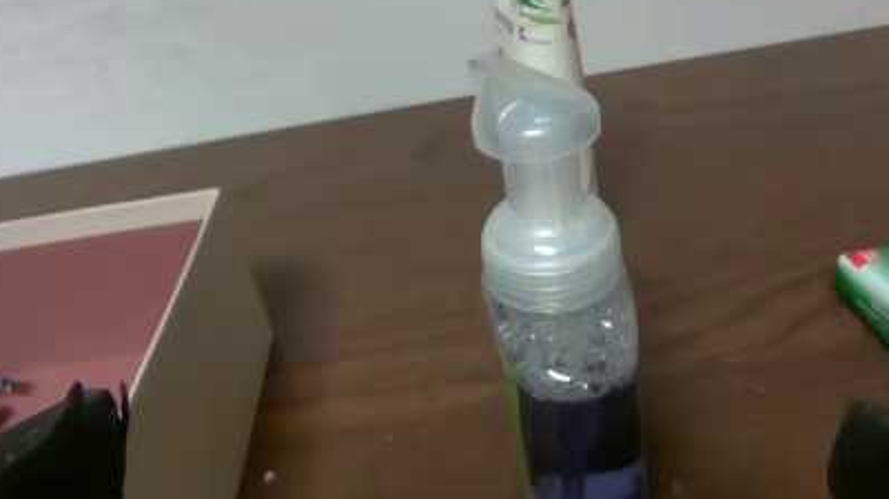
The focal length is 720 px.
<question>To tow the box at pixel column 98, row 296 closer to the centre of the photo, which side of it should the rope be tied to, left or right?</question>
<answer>right</answer>
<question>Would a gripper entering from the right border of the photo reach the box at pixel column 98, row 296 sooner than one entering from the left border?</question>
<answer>no</answer>
